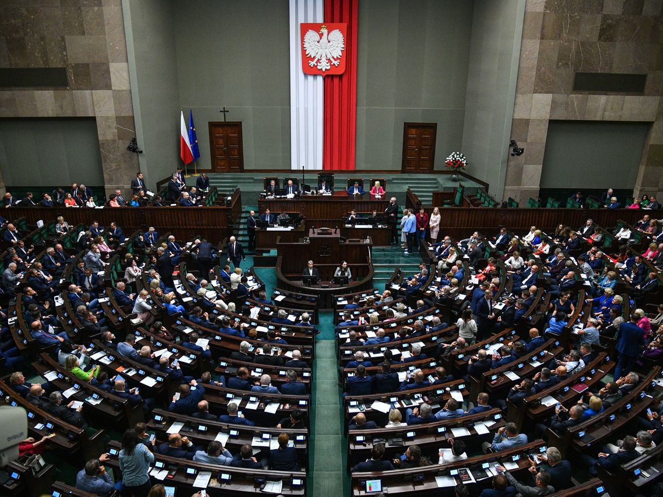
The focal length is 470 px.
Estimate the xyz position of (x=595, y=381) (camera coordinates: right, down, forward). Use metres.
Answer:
(4.23, 2.14, 7.62)

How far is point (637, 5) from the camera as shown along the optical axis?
16.3 m

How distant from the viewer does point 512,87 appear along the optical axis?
54.9ft

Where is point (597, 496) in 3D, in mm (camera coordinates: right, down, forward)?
(3046, 2841, 5419)

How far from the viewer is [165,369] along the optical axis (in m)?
7.83

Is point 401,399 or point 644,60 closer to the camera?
point 401,399

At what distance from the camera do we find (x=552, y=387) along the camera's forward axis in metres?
7.31

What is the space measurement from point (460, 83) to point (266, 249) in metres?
12.0

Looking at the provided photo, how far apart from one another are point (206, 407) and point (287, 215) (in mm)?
9390

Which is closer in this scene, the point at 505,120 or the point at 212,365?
the point at 212,365

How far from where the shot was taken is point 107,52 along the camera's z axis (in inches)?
649

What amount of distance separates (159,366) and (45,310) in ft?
12.3

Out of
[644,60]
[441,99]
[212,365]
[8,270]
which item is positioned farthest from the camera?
[441,99]

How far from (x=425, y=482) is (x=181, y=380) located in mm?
4294

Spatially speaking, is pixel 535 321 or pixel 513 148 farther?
pixel 513 148

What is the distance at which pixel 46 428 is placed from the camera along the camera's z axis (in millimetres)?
6406

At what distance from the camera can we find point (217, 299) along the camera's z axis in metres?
10.9

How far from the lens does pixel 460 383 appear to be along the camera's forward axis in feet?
25.1

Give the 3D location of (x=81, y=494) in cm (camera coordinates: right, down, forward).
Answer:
(-276, 272, 519)

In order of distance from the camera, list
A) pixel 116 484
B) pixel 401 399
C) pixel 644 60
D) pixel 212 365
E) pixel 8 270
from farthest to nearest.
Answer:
1. pixel 644 60
2. pixel 8 270
3. pixel 212 365
4. pixel 401 399
5. pixel 116 484

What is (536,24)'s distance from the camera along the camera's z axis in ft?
53.0

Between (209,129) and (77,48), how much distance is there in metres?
5.76

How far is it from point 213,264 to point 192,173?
8765mm
